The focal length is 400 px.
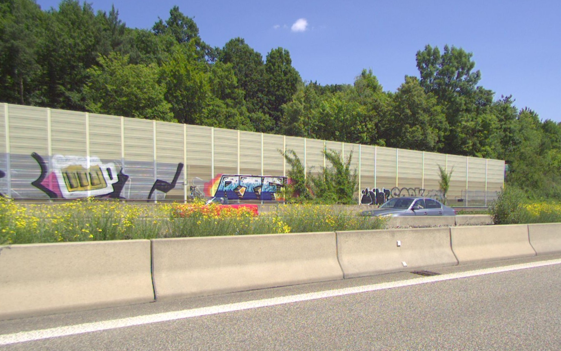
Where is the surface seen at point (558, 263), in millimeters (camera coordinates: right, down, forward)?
(6409, 1971, 9582)

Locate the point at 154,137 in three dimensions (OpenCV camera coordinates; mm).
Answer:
(-8106, -2329, 25455)

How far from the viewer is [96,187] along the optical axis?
23.5m

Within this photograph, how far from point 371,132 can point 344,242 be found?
41.5m

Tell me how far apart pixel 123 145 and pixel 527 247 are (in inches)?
839

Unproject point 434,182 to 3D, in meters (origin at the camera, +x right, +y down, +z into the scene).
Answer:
(15.80, 0.74, 42.41)

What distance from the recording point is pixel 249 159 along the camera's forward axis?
2941 centimetres

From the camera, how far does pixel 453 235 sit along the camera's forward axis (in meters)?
9.66

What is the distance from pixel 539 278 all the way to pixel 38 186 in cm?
2321

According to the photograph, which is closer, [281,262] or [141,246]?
[141,246]

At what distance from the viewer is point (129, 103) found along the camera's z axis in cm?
3233

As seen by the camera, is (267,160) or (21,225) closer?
(21,225)

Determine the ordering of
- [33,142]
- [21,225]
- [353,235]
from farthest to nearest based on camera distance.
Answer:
[33,142]
[353,235]
[21,225]

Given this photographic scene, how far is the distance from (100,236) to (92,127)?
1945cm

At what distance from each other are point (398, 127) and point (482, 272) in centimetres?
3826

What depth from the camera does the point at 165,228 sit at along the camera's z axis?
695 cm

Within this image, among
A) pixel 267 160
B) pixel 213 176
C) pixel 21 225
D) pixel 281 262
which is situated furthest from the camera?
pixel 267 160

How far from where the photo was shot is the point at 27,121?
2141 centimetres

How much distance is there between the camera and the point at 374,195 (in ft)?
120

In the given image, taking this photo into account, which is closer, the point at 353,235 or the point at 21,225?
the point at 21,225

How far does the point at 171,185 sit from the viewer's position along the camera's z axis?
85.4 feet

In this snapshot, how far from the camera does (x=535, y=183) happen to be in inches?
2637

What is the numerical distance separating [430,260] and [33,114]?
856 inches
